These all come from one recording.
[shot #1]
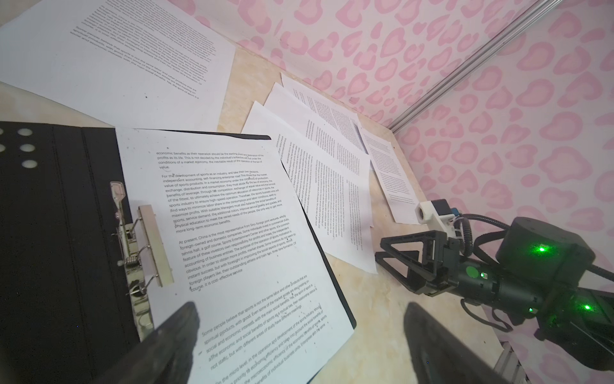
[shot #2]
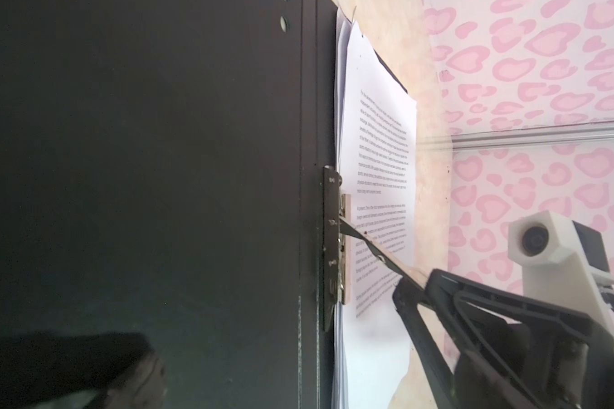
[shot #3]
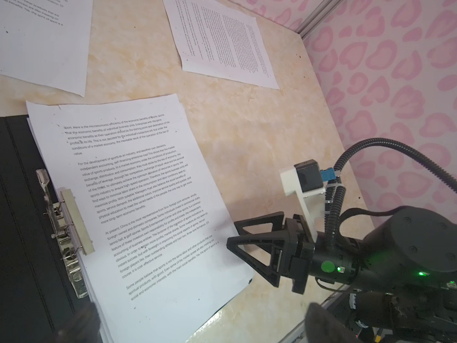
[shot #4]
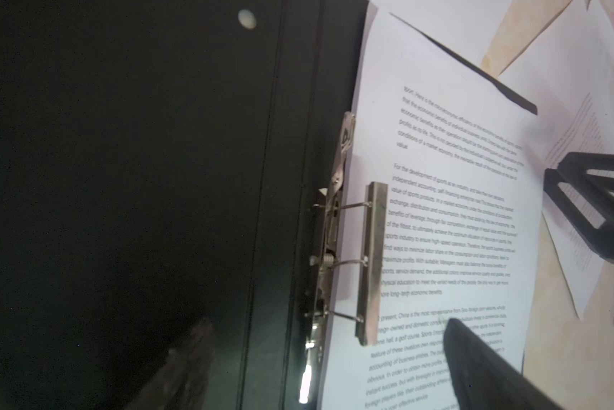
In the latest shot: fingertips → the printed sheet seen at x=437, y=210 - 10.8 cm
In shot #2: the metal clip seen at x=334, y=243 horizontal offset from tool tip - 1.9 cm right
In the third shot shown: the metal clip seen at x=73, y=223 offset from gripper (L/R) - 13.3 cm left
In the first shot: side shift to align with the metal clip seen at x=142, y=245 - 13.7 cm left
